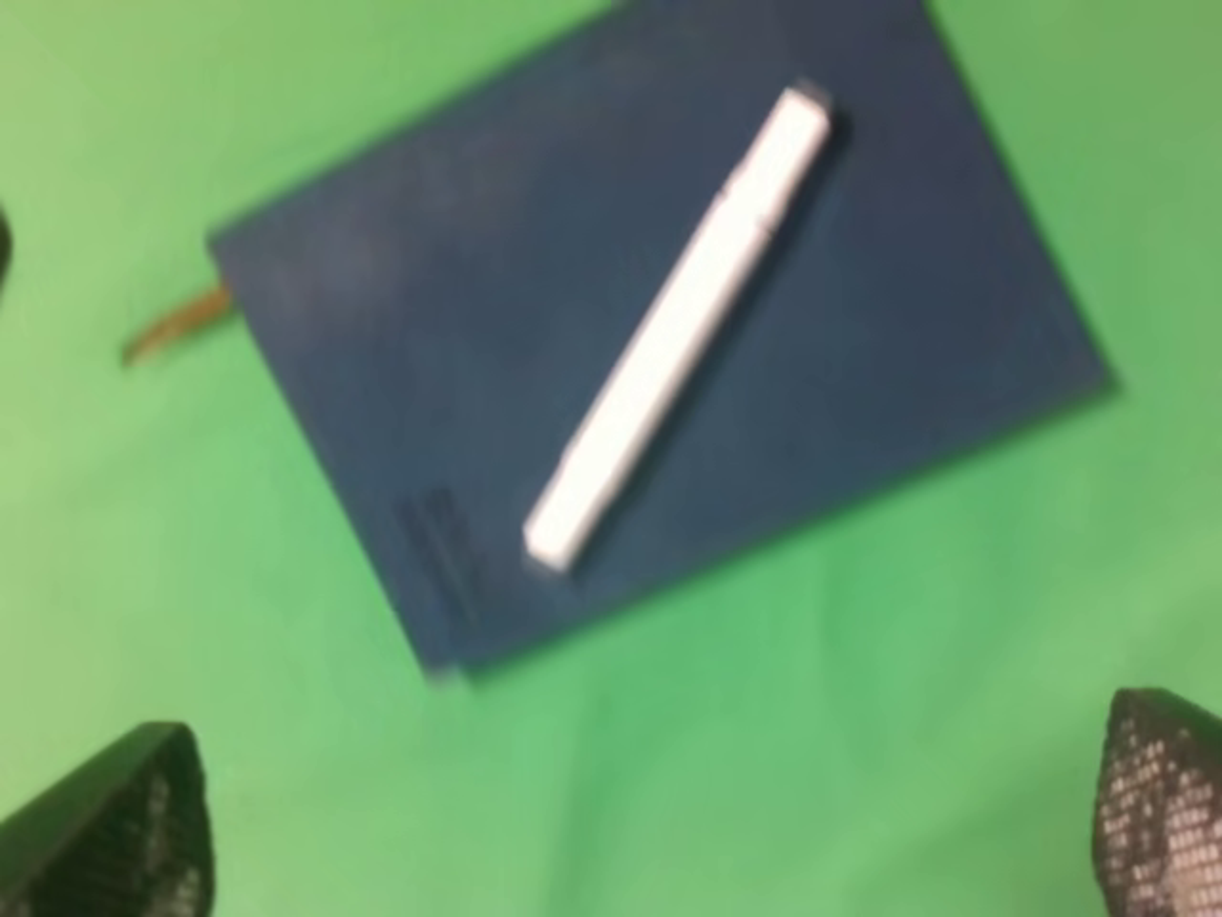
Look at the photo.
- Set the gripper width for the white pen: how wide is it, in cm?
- roughly 2.0 centimetres
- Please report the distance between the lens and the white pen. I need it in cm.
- The depth is 32.1 centimetres.
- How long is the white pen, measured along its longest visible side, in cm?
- I'd guess 15.1 centimetres.
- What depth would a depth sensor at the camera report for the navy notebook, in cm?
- Roughly 34.4 centimetres from the viewpoint.
